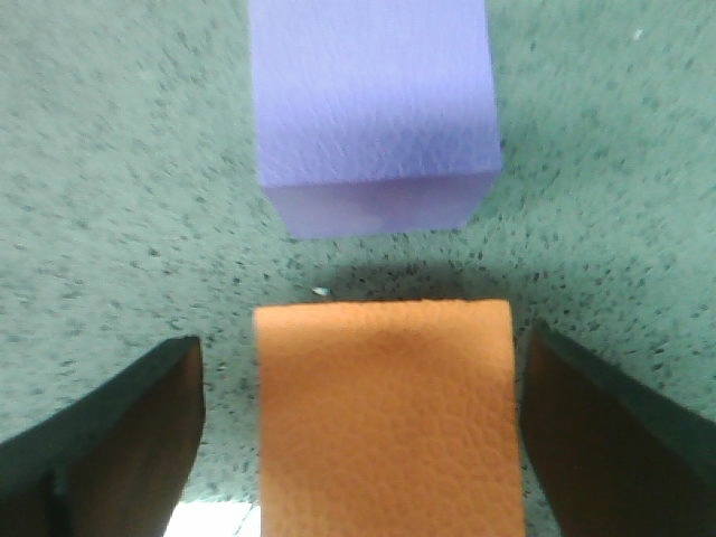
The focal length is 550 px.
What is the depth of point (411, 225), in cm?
18.1
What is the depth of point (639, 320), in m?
0.18
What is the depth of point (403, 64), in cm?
13.9
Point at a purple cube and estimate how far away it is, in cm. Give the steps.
Position in the image: (378, 129)
Opposite edges: (256, 120), (495, 105)
Span in the image = √((495 - 256)² + (120 - 105)²) = 239 px
Physical span ≈ 6.0 cm
Depth = focal length · physical span / span in the image = 550 · 6.0 / 239 = 13.8 cm
